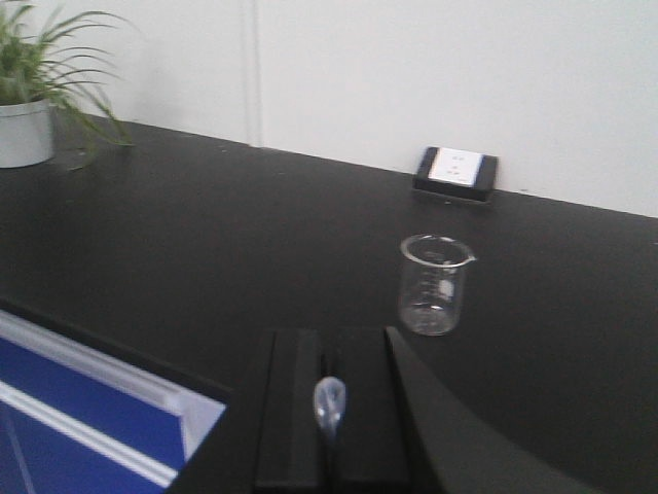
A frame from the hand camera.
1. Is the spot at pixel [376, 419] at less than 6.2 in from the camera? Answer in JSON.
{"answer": true}
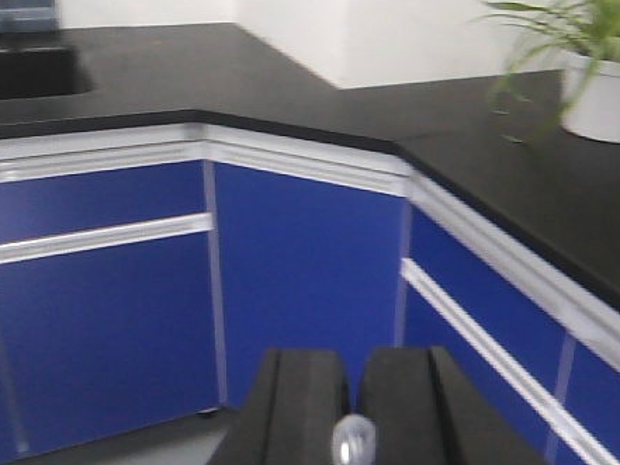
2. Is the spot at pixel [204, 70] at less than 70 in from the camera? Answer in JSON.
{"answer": true}
